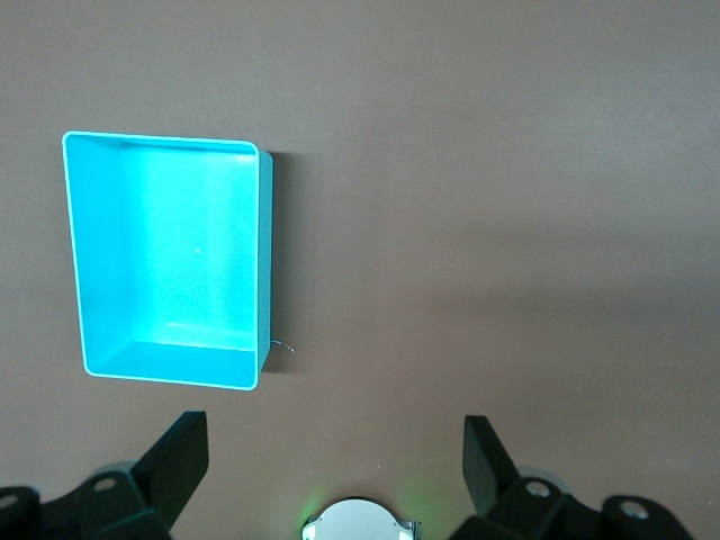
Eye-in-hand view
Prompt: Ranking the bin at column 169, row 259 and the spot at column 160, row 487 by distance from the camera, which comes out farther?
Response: the bin at column 169, row 259

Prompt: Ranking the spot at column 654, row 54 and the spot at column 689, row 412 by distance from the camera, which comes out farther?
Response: the spot at column 689, row 412

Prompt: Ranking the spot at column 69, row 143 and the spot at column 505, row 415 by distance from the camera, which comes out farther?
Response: the spot at column 505, row 415

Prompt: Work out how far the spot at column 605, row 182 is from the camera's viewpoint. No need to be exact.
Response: roughly 60 cm

